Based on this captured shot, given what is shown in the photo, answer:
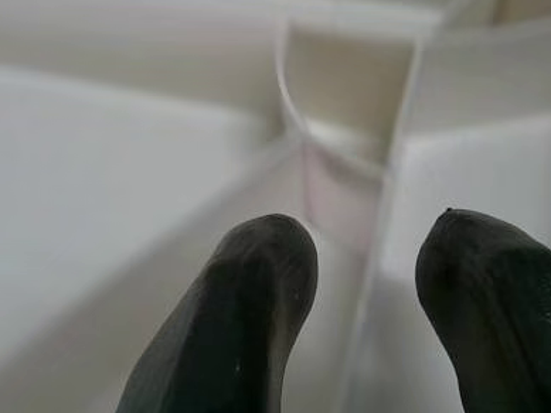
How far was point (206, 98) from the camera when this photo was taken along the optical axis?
0.516ft

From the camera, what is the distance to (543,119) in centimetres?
14.6

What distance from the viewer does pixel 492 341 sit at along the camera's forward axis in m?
0.07

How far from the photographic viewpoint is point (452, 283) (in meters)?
0.08

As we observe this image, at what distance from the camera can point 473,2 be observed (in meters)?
0.15

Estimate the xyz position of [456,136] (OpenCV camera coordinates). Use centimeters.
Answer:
(4.7, -1.8, 14.6)

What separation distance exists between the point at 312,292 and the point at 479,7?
0.325 ft

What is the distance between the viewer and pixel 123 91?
0.542ft

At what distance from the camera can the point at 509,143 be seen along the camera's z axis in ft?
0.47

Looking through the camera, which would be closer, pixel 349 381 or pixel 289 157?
pixel 349 381

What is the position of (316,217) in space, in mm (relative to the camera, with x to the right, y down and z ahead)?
(10, 2, 137)

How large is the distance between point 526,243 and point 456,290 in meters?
0.01

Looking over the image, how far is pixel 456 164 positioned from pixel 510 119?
0.065ft

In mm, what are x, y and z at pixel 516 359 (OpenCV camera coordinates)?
(26, 17, 62)

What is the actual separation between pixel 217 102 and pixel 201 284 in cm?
9.0

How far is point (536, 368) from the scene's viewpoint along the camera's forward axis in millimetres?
59

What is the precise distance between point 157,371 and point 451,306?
0.04m

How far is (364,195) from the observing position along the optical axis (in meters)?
0.13
